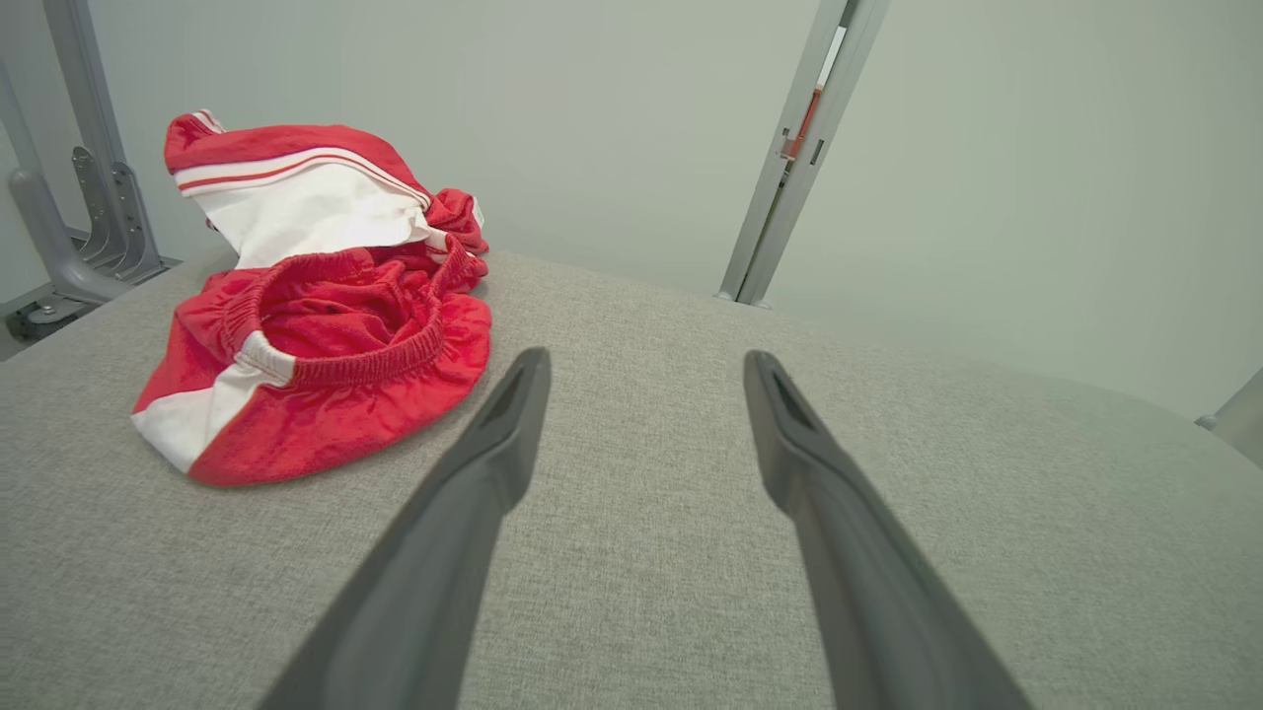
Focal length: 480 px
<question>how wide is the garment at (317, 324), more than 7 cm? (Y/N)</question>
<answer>Y.</answer>
